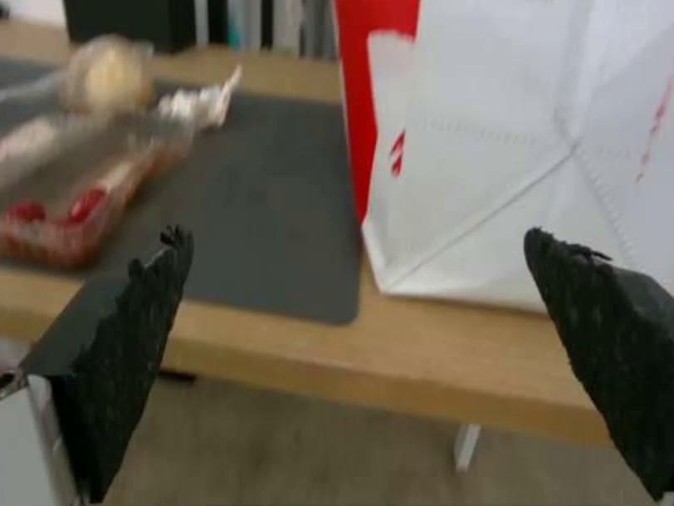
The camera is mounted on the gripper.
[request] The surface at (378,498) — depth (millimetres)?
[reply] 1090
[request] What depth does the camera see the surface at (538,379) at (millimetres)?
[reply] 267
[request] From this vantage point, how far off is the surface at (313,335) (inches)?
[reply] 10.6
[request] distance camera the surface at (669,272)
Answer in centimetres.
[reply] 27.4
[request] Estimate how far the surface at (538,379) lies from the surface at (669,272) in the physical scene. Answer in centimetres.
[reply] 10.5
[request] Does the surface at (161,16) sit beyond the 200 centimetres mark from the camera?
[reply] No.
